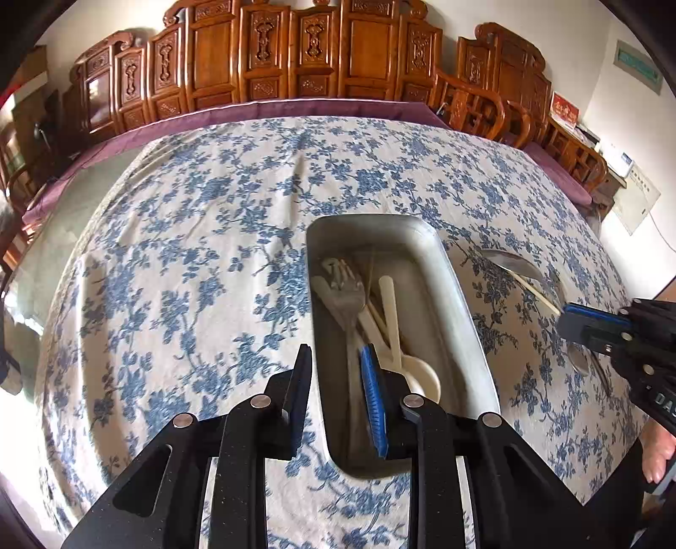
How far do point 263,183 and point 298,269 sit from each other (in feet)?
0.54

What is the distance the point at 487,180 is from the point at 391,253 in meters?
0.32

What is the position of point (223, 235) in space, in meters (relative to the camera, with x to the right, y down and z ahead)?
(-0.133, -0.061, 0.278)

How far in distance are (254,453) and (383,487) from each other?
0.518ft

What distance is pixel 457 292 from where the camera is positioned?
19.7 centimetres

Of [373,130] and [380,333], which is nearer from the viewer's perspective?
[380,333]

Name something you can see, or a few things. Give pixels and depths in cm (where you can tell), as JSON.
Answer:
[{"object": "metal fork", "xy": [347, 296], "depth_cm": 21.7}, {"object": "loose chopstick", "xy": [537, 296], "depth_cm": 26.6}, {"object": "metal spoon", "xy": [507, 262], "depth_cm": 29.1}, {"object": "blurred metal utensil", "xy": [579, 359]}, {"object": "metal tray", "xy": [461, 304], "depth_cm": 19.1}]

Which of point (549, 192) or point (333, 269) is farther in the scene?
point (549, 192)

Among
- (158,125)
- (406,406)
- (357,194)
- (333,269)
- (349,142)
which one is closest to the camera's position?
(406,406)

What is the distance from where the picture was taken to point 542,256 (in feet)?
1.02

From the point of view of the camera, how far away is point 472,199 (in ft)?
1.19

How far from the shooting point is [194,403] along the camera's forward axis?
6.99 inches

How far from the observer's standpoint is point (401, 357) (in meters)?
0.20

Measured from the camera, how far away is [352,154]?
40.0 centimetres

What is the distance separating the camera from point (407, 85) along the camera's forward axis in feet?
2.99

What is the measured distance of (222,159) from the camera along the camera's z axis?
0.38 metres

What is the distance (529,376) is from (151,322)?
1.296ft

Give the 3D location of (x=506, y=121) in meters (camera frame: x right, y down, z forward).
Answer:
(0.529, -0.520, 0.559)
